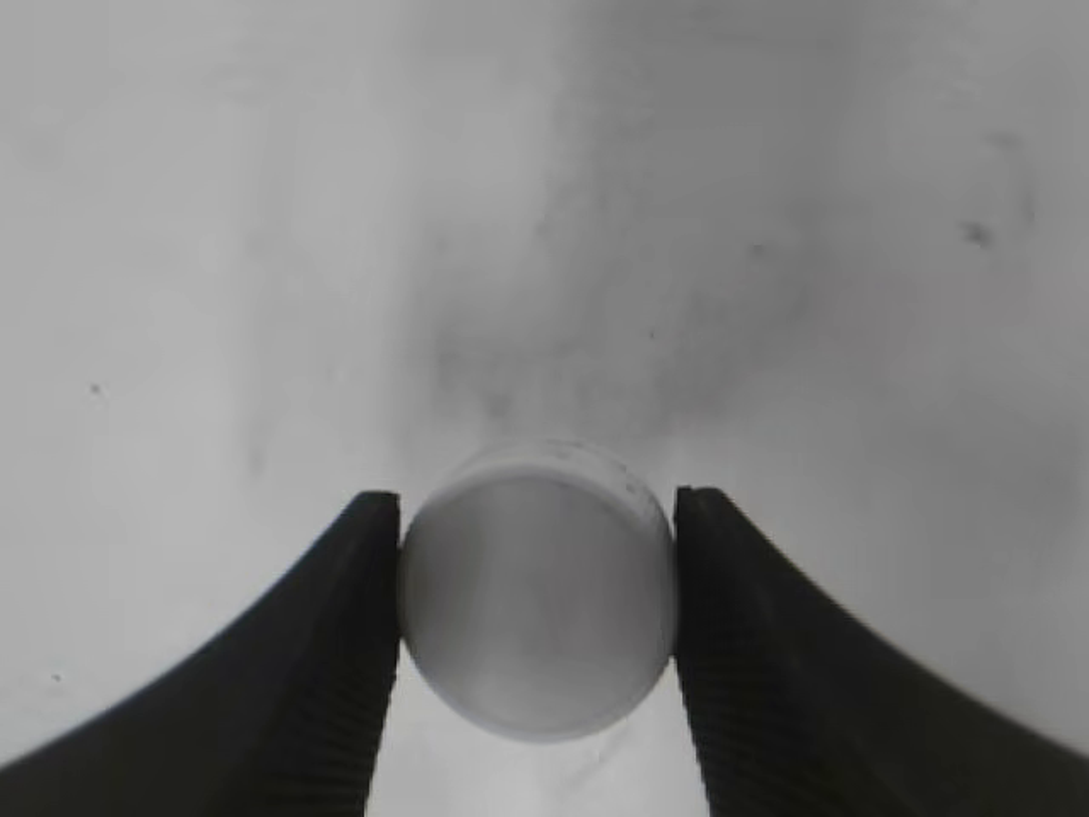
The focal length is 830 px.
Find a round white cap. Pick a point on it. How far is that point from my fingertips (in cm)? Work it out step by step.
Where the fingertips would meet: pixel (540, 552), depth ≈ 12.1 cm
Round white cap: pixel (540, 588), depth ≈ 10.4 cm
Forward = object depth - fingertip depth = 10.4 - 12.1 = -1.7 cm
Right of the fingertips ≈ 0.0 cm
Down from the fingertips ≈ 0.1 cm
Total distance = √(forward² + right² + down²) = √((-1.7)² + 0.0² + 0.1²) = 1.7 cm
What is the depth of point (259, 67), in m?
0.138
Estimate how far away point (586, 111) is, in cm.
13.4
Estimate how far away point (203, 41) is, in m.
0.138
